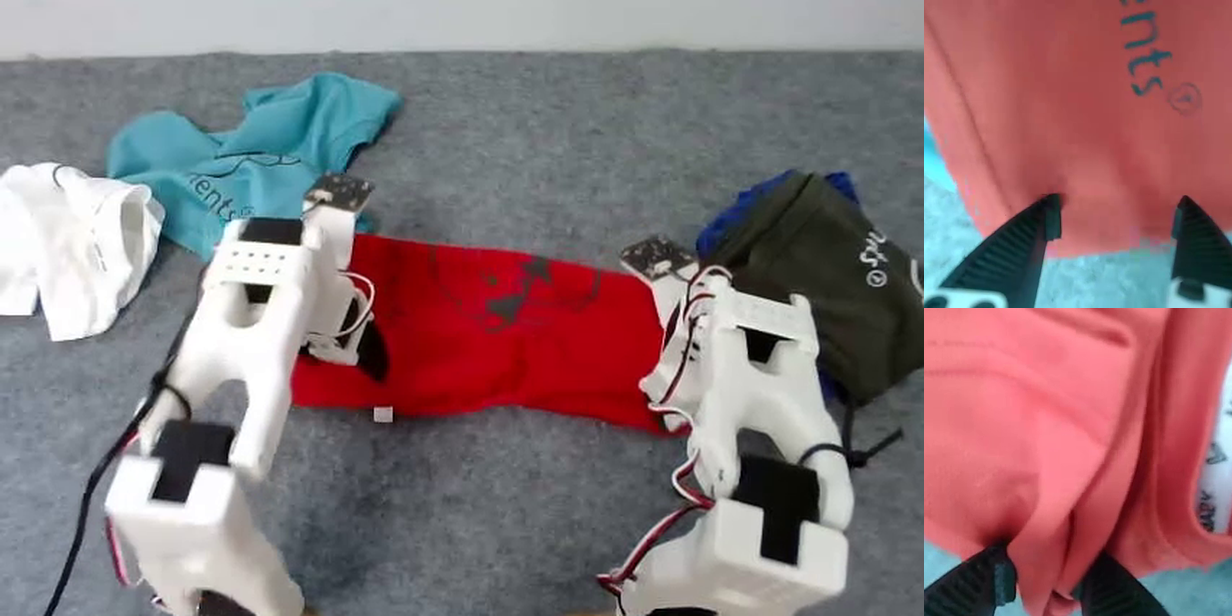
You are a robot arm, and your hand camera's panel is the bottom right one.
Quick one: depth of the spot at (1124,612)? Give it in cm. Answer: 9.4 centimeters
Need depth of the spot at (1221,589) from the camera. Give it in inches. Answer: 5.1 inches
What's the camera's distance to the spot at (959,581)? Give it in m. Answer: 0.100 meters
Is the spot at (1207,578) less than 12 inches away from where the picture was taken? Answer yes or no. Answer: Yes
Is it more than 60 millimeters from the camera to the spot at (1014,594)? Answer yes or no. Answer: Yes
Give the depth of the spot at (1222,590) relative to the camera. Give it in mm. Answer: 130 millimeters
